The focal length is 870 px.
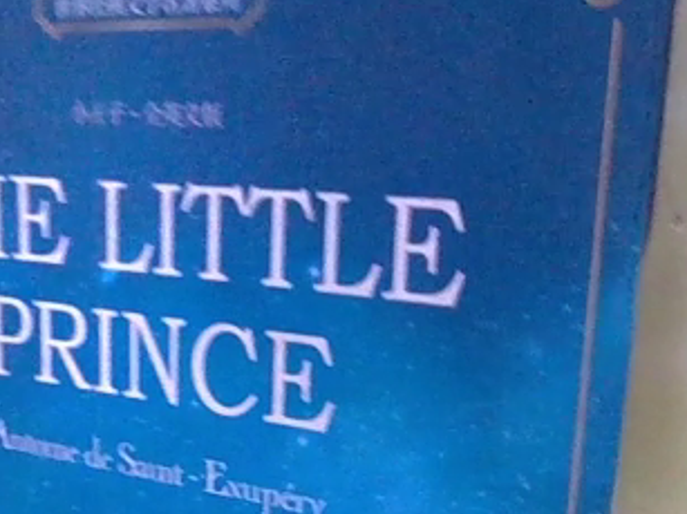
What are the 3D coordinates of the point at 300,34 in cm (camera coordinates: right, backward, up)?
(-0.5, -12.1, 2.9)

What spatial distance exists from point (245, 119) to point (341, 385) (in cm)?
3.9

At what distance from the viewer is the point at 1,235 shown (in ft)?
0.48

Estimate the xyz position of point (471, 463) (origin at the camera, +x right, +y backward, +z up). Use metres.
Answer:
(0.017, -0.113, -0.027)

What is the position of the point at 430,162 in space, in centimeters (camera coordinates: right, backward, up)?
(1.1, -11.3, 1.2)

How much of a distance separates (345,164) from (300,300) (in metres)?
0.02

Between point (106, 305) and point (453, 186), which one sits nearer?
point (453, 186)

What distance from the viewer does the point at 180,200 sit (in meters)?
0.13

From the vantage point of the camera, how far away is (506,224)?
11.0cm

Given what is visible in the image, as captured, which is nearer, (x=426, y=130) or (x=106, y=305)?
(x=426, y=130)

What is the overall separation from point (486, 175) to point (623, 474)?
0.05m

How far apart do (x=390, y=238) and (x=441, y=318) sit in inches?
0.50

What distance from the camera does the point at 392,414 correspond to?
0.12 metres

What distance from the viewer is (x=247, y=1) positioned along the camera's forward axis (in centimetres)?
12.4

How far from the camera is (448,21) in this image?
0.11 meters

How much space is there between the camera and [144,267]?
13.3 cm

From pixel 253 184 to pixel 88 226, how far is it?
0.03m

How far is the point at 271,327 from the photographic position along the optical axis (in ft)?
0.41

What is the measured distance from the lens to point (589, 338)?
0.347 feet

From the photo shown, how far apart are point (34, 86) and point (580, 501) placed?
102 millimetres

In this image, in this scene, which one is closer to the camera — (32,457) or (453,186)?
(453,186)
